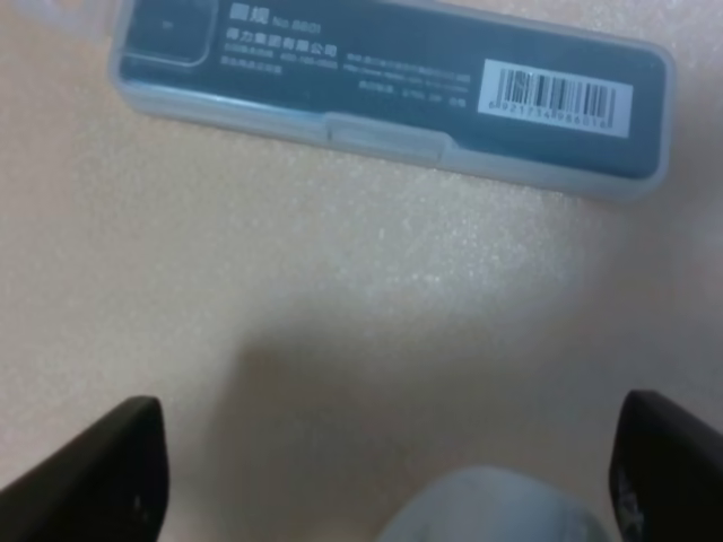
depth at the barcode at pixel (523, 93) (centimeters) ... 14
